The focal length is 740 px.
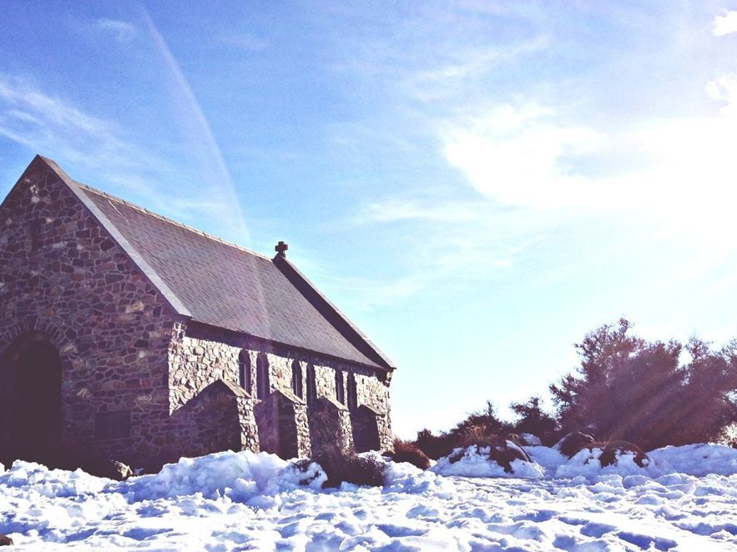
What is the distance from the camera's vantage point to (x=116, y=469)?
15.5 meters

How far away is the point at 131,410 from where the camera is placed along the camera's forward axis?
19.0m

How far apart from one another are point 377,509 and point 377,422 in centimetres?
2340

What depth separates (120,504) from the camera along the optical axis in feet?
33.8

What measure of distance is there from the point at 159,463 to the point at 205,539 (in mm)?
12312

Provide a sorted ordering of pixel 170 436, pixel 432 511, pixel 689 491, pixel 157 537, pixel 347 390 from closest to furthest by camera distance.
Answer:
pixel 157 537, pixel 432 511, pixel 689 491, pixel 170 436, pixel 347 390

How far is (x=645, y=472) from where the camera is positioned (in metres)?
16.1

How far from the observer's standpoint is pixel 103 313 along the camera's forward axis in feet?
65.0

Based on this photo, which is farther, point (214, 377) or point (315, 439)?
point (315, 439)

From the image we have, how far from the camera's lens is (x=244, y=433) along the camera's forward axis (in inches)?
771

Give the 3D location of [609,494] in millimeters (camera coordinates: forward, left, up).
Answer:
(11558, -3714, -3378)

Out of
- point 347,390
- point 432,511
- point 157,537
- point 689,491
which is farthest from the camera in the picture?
point 347,390

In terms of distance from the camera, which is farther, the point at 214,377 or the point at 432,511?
the point at 214,377

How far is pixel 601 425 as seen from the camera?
32.6m

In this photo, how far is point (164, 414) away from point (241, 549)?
506 inches

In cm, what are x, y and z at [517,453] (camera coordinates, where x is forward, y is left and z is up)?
(1932, -385, -458)

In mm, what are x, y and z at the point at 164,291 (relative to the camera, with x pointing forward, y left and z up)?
(19638, 5437, -414)

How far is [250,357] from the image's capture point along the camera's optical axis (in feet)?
76.8

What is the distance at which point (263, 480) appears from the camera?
39.7ft

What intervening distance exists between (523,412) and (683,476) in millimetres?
21222

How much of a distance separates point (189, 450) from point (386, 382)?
17.3 m

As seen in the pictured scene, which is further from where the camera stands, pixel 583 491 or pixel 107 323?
pixel 107 323

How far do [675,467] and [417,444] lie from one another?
13.4 m
